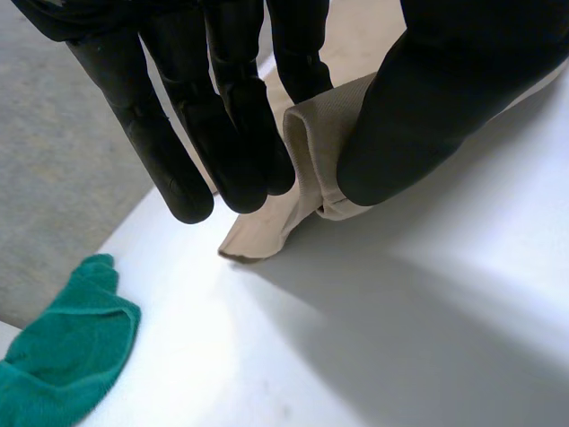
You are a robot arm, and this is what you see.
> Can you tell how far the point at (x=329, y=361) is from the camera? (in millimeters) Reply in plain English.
Looking through the camera, the point at (x=329, y=361) is about 201 millimeters away.
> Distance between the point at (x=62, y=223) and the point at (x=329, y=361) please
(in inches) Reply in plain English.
The Euclidean distance from the point at (x=62, y=223) to the point at (x=329, y=361) measures 24.5 inches.
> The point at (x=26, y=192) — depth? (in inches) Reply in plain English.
Relative to the camera, the point at (x=26, y=192) sits at a depth of 23.7 inches.
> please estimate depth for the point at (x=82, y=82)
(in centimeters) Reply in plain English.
The camera sees the point at (x=82, y=82) at a depth of 60.5 centimeters.
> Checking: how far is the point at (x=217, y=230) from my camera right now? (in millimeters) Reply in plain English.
The point at (x=217, y=230) sits 388 millimeters from the camera.
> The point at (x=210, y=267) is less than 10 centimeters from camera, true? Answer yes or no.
no
